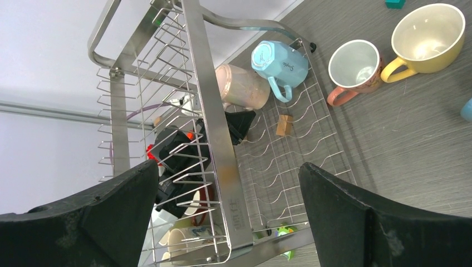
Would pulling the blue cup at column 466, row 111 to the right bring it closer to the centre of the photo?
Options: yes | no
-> no
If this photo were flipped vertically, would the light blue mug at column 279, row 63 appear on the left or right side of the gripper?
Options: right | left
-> right
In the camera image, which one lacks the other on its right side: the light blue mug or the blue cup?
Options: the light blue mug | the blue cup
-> the blue cup
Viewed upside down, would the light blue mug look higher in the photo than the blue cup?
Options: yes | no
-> no
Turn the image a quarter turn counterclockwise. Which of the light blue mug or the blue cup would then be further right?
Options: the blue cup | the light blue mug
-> the blue cup
